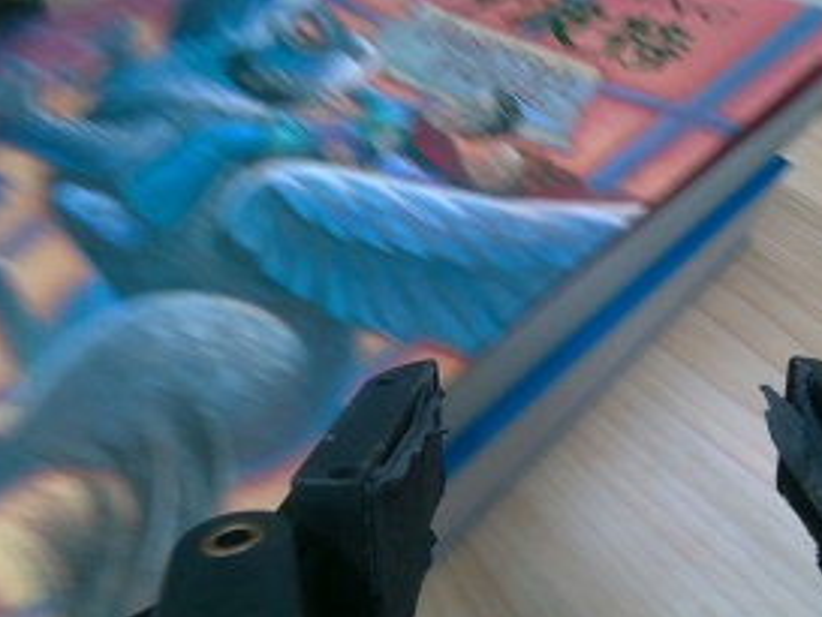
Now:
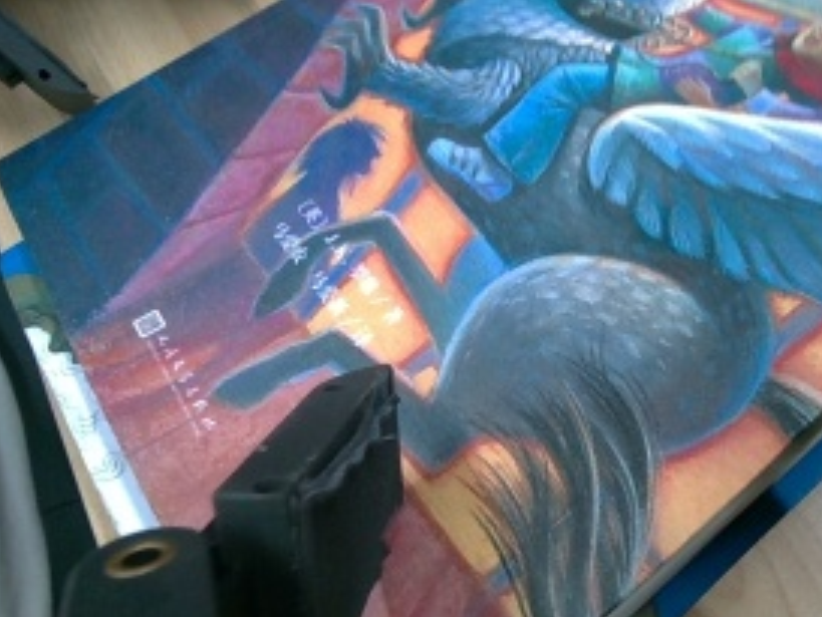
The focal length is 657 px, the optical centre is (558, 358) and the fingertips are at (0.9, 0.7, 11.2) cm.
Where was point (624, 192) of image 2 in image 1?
[257, 240]
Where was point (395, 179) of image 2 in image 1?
[17, 226]
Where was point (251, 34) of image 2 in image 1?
out of view
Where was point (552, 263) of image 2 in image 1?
[171, 303]
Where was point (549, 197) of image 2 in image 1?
[180, 243]
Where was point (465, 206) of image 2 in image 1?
[93, 251]
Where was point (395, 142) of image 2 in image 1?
[28, 193]
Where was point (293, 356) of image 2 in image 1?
out of view
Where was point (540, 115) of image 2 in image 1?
[189, 171]
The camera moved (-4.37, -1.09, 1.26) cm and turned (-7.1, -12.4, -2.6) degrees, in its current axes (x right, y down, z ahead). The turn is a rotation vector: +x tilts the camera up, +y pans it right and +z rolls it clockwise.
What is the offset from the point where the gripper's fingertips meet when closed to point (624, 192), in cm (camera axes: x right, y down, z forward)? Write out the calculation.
Same point in image 1: (257, 240)
Lens distortion: small
Without the rotation = (257, 240) rotated by (7.1, 12.4, 2.6) degrees = (417, 155)
Parallax in x = 417 - 624 = -207 px
Pixels from centre = 417 - 558 = -141 px
Depth = (focal length × move right - pixels from centre × move ahead) / parallax = (657 × (-4.37) - (-141) × 1.26) / (-207) = (-2871.09 - (-177.66)) / (-207) = -2693.43 / (-207) = 13.0 cm
Right of the camera = (x - centre x) × depth / focal length = (624 - 558) × 13.0 / 657 = 1.3 cm
Down from the camera = (y - centre y) × depth / focal length = (192 - 358) × 13.0 / 657 = -3.3 cm
From the fingertips = (right, down, depth) - fingertips = (1.3, -3.3, 13.0) - (0.9, 0.7, 11.2) = (0.4, -4.0, 1.8) cm
Would the fingertips close on that exact spot? no
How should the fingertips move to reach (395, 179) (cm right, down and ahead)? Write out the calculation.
Same point in image 1: (17, 226)
Lens distortion: small
Without the rotation = (17, 226) rotated by (7.1, 12.4, 2.6) degrees = (217, 143)
Parallax in x = 217 - 395 = -178 px
Pixels from centre = 217 - 558 = -341 px
Depth = (focal length × move right - pixels from centre × move ahead) / parallax = (657 × (-4.37) - (-341) × 1.26) / (-178) = (-2871.09 - (-429.66)) / (-178) = -2441.43 / (-178) = 13.7 cm
Right of the camera = (x - centre x) × depth / focal length = (395 - 558) × 13.7 / 657 = -3.4 cm
Down from the camera = (y - centre y) × depth / focal length = (179 - 358) × 13.7 / 657 = -3.7 cm
From the fingertips = (right, down, depth) - fingertips = (-3.4, -3.7, 13.7) - (0.9, 0.7, 11.2) = (-4.3, -4.4, 2.5) cm
Would the fingertips close on that exact spot? no
